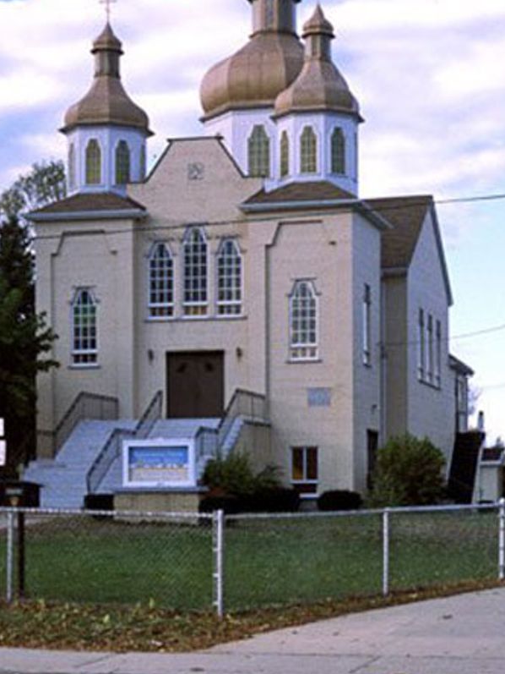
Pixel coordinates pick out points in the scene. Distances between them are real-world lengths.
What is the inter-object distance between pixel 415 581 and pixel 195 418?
23.2 metres

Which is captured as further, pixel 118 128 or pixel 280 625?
pixel 118 128

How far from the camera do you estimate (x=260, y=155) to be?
168ft

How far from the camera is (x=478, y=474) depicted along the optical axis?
5690 cm

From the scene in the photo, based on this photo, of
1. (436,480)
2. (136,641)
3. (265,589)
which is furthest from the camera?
(436,480)

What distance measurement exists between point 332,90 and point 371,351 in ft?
26.3

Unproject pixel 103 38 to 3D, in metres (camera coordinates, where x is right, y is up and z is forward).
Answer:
(-4.90, 9.80, 50.73)

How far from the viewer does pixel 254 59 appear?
51.7 m

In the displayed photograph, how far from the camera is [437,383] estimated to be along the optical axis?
54916mm

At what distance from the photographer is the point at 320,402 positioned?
4509 cm

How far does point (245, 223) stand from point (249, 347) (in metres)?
3.66

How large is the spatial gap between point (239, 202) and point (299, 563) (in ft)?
71.8

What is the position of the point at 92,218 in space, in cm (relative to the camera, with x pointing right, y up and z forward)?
(-487, 360, 4681)

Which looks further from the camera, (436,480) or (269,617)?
(436,480)

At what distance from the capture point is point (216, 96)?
5218 centimetres

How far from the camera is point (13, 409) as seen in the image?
142 feet

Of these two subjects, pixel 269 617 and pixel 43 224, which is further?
pixel 43 224

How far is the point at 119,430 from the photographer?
42.6 meters

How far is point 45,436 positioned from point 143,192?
7.99 m

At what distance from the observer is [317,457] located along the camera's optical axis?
45057 millimetres

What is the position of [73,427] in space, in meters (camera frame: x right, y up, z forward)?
(-5.23, -2.63, 44.67)

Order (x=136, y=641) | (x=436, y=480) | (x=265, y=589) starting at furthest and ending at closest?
(x=436, y=480)
(x=265, y=589)
(x=136, y=641)

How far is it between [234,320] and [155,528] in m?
13.9
